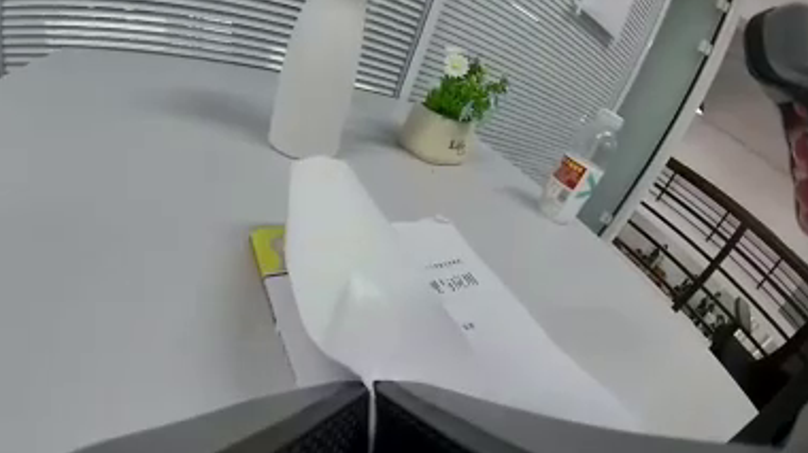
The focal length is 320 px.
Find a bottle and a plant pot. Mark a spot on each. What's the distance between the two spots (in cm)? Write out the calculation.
Bottle: at (583, 166), depth ≈ 43.2 cm
Plant pot: at (436, 139), depth ≈ 50.2 cm
Offset across the image ≈ 22.3 cm
Depth offset = 50.2 - 43.2 = 7.0 cm
Straight-line distance = √(offset across the image² + depth offset²) = √(22.3² + 7.0²) = 23.4 cm
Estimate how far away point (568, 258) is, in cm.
39.0
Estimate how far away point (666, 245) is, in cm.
203.0
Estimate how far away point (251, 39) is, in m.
0.704
